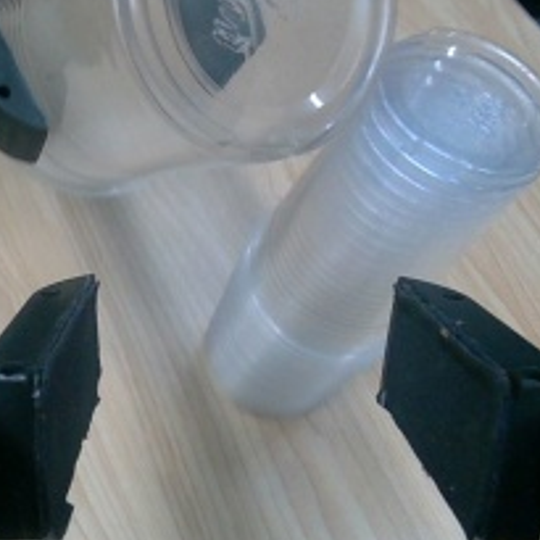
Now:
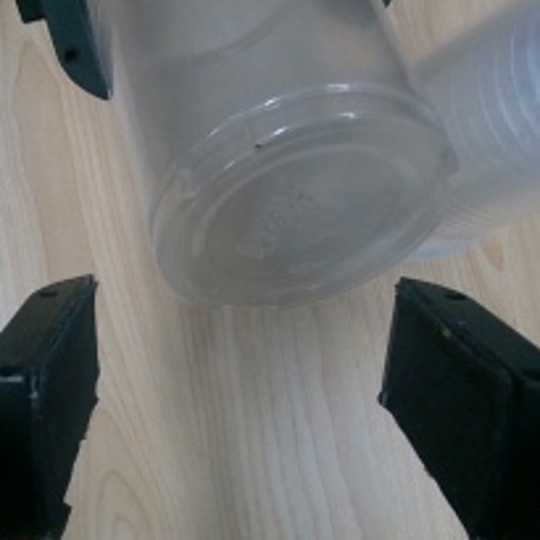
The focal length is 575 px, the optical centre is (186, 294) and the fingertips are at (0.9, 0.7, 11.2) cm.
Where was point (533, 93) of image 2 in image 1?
[377, 179]
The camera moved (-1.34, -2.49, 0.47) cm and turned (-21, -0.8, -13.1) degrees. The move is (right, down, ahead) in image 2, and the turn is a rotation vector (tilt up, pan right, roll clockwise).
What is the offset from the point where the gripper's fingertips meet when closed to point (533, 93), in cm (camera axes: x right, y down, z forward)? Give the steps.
Match in image 1: (377, 179)
Lens distortion: small
With the camera's turn undone = (377, 179) rotated by (21, 0.8, 13.1) degrees = (465, -10)
Shift in y = -10 - 93 = -103 px
Pixels from centre = -10 - 294 = -304 px
Depth = (focal length × move down - pixels from centre × move ahead) / shift = (575 × (-2.49) - (-304) × 0.47) / (-103) = (-1431.75 - (-142.88)) / (-103) = -1288.87 / (-103) = 12.5 cm
Right of the camera = (x - centre x) × depth / focal length = (533 - 186) × 12.5 / 575 = 7.5 cm
Down from the camera = (y - centre y) × depth / focal length = (93 - 294) × 12.5 / 575 = -4.4 cm
From the fingertips = (right, down, depth) - fingertips = (7.5, -4.4, 12.5) - (0.9, 0.7, 11.2) = (6.6, -5.1, 1.3) cm
Is that point where the fingertips would close? no
